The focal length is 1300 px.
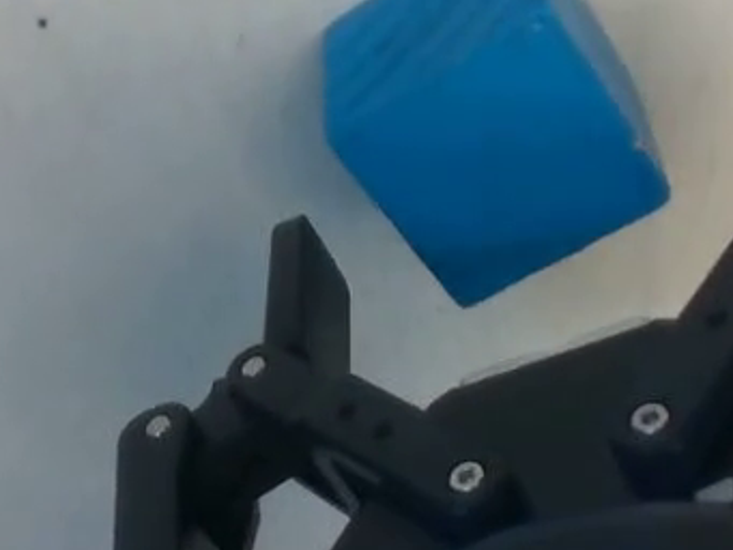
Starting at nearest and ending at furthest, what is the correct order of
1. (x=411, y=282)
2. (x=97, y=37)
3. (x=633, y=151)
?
(x=633, y=151) < (x=97, y=37) < (x=411, y=282)

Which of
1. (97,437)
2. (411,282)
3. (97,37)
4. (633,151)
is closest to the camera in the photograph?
(633,151)

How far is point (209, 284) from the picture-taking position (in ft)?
1.076

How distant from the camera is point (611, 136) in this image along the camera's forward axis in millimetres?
244

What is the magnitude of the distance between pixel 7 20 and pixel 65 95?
21mm

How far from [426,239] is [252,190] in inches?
2.64

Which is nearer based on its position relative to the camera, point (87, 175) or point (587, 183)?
point (587, 183)

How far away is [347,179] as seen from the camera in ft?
1.015

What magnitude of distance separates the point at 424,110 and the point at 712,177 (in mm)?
97

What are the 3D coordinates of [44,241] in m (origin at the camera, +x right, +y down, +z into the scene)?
(-0.079, -0.008, 0.321)

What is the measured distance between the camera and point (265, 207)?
31.4 centimetres

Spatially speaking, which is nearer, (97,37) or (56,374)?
(97,37)

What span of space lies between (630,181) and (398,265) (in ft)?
0.284

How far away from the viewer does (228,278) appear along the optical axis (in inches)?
12.87

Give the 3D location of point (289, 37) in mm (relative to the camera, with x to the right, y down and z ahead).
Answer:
(-17, -52, 288)

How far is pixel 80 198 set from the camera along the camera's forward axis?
31.3cm

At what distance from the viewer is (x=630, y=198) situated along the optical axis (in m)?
0.252

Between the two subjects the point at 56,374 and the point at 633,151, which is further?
the point at 56,374

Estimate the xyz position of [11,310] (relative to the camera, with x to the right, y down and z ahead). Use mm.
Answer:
(-91, 9, 333)

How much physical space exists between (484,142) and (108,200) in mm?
108

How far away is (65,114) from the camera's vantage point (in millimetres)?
300

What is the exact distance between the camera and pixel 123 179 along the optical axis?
310 mm
